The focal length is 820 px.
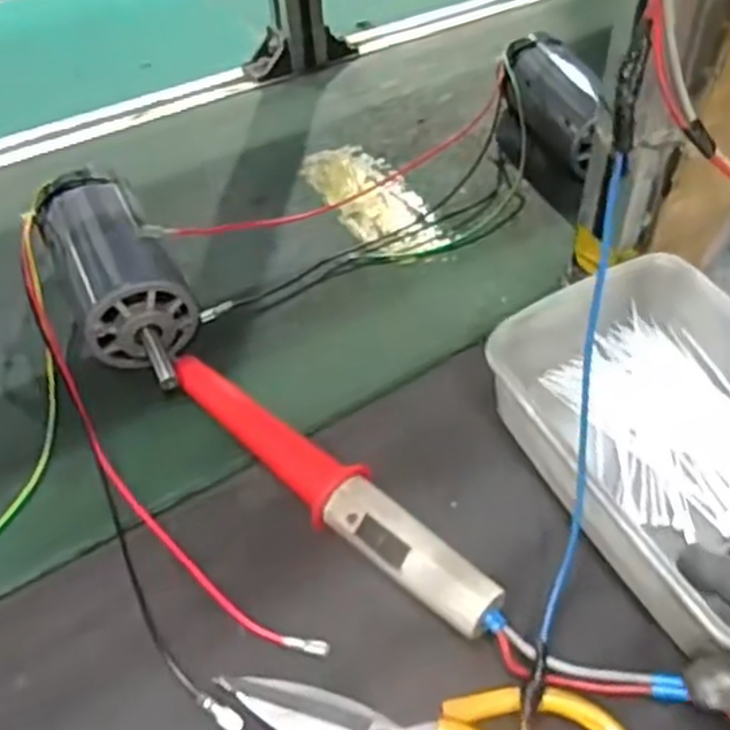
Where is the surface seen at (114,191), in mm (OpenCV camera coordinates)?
(-179, -127, 613)

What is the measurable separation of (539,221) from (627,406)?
203 mm

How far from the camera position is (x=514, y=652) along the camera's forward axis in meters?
0.408

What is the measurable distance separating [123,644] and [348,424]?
16.9 cm

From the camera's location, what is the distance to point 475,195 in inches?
26.67

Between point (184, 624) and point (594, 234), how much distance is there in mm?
329

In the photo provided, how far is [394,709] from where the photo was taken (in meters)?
0.405

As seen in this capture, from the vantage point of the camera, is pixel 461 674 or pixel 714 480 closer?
pixel 461 674

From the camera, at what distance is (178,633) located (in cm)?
43.5

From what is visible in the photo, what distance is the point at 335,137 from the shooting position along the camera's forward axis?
74.1 cm

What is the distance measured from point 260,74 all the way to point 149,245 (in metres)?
0.304

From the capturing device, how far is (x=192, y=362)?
1.756ft

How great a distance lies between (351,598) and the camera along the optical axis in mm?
447

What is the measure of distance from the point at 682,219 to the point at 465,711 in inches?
14.13

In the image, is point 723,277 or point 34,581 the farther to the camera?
point 723,277

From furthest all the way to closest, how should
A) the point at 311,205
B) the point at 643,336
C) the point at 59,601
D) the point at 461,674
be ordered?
the point at 311,205 → the point at 643,336 → the point at 59,601 → the point at 461,674

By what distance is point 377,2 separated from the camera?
1186mm

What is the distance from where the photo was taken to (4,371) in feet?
1.900

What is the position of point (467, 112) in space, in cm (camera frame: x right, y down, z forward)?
(9.8, -24.1, 76.2)

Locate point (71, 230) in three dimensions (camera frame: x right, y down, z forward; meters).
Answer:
(-0.200, -0.094, 0.587)

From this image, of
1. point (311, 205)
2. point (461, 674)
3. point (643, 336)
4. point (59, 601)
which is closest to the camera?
point (461, 674)

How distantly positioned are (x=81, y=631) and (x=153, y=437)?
0.130 metres

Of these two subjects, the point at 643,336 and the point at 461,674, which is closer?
the point at 461,674
